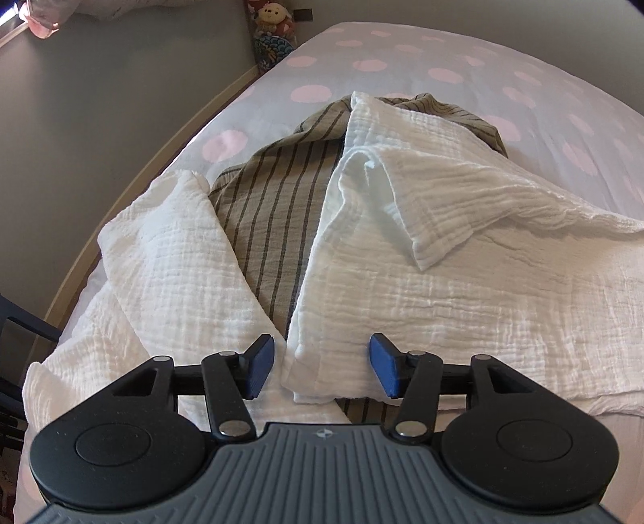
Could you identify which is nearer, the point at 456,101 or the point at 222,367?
the point at 222,367

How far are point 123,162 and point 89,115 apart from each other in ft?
0.89

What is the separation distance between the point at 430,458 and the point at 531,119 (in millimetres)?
539

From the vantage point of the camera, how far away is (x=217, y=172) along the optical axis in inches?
13.10

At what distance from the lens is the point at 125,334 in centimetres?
16.3

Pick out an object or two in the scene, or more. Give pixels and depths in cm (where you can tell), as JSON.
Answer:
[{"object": "bed sheet", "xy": [403, 53], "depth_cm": 53.2}, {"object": "white crinkled cloth", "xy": [443, 290]}]

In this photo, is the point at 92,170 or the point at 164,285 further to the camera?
the point at 92,170

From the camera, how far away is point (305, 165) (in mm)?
210

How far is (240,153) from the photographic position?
1.145ft

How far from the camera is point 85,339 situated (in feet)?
0.51

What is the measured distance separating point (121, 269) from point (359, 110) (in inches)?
8.15

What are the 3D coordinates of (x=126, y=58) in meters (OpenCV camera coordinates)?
(-0.760, -0.805, 0.740)

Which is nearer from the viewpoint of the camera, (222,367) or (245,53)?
(222,367)

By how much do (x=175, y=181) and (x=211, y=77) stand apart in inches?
56.42

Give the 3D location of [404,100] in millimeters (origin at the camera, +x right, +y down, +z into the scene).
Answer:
(80, -169, 260)

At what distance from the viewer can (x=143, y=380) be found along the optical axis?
0.263 feet

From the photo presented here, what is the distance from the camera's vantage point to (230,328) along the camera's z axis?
0.16 m

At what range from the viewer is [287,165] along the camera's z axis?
209 mm
